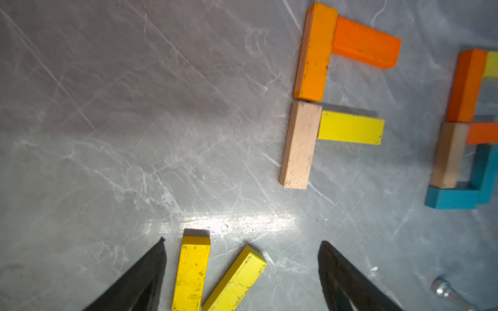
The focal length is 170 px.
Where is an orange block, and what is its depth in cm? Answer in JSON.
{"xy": [360, 43], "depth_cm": 19.0}
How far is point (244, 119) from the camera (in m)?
0.19
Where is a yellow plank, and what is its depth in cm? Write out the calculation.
Location: (194, 253)
Opposite edges: (177, 272), (205, 276)
Span in the image = √((205 − 177)² + (276 − 272)²) = 28 px
Physical span ≈ 2.9 cm
Distance = focal length × physical span / span in the image = 170 × 2.9 / 28 = 17.6 cm
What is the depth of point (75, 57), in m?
0.15
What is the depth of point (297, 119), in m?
0.18
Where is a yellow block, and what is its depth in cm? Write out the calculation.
Location: (246, 269)
Opposite edges: (223, 276), (246, 293)
Span in the image = √((246 − 223)² + (293 − 276)²) = 29 px
Physical span ≈ 3.2 cm
Distance = focal length × physical span / span in the image = 170 × 3.2 / 29 = 18.8 cm
